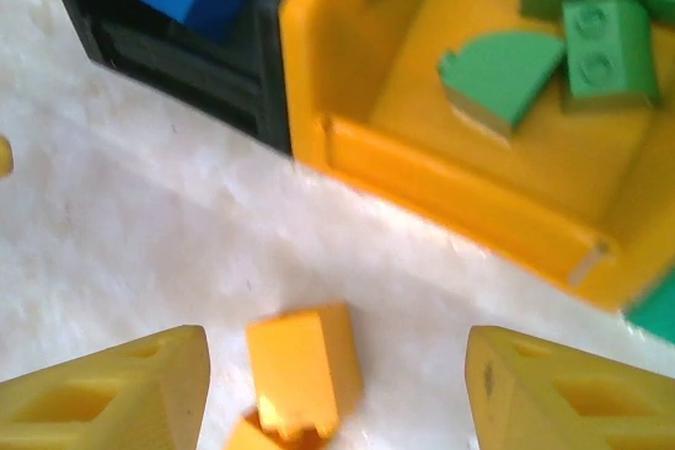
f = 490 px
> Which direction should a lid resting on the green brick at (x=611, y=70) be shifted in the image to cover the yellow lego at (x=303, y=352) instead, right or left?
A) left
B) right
A) left
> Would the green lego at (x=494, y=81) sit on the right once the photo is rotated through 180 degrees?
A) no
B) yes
A) no
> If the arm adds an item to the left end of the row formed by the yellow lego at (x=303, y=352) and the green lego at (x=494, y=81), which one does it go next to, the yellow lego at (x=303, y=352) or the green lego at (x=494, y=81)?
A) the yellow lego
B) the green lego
A) the yellow lego
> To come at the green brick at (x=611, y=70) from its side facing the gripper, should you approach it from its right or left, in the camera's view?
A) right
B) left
B) left
